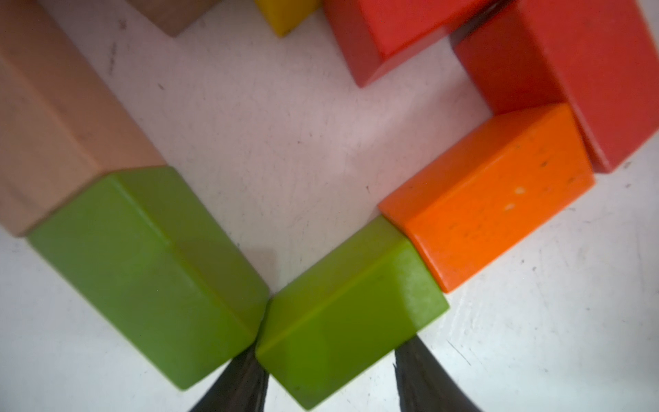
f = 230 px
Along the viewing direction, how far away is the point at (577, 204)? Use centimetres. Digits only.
10.6
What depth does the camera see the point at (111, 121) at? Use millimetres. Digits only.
70
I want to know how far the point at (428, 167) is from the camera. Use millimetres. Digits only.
93
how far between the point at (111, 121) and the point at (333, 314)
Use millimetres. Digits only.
89
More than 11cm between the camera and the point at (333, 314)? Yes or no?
No
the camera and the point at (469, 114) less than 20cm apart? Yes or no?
Yes
